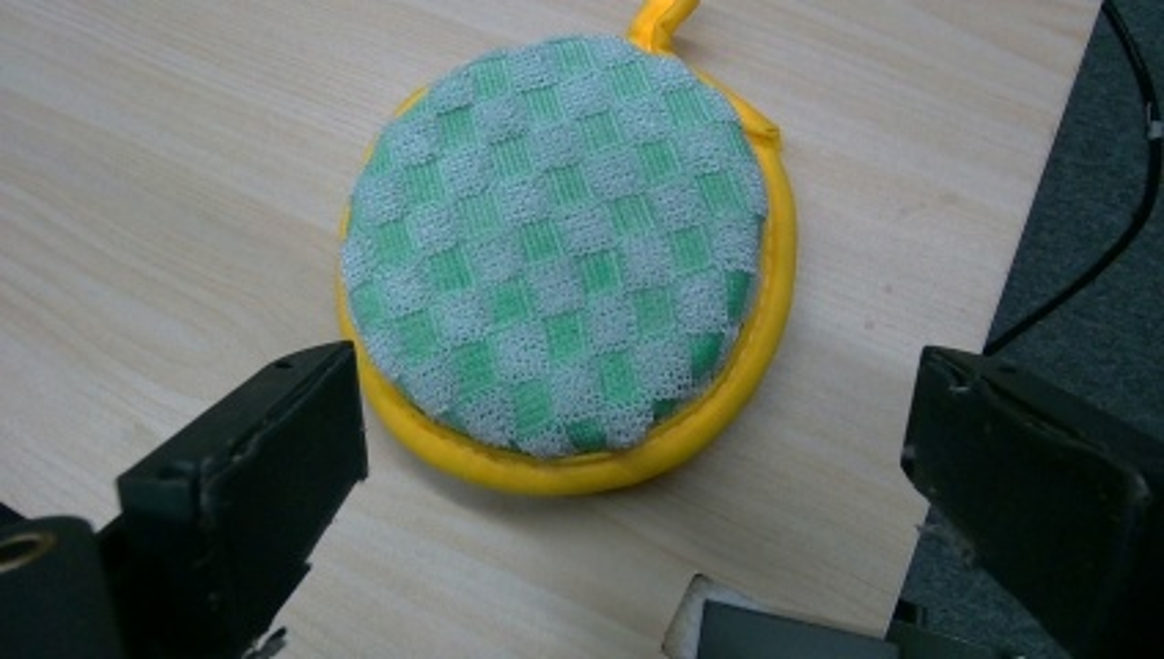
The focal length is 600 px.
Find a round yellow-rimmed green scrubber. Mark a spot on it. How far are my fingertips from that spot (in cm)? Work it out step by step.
Where the fingertips would meet: at (628, 363), depth ≈ 11.2 cm
Round yellow-rimmed green scrubber: at (555, 248), depth ≈ 13.9 cm
Ahead = object depth - fingertip depth = 13.9 - 11.2 = 2.7 cm
Right of the fingertips ≈ -1.5 cm
Down from the fingertips ≈ -2.5 cm
Total distance = √(ahead² + right² + down²) = √(2.7² + (-1.5)² + (-2.5)²) = 4.0 cm
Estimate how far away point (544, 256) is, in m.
0.139
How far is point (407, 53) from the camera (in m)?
0.195
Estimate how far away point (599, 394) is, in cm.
13.1
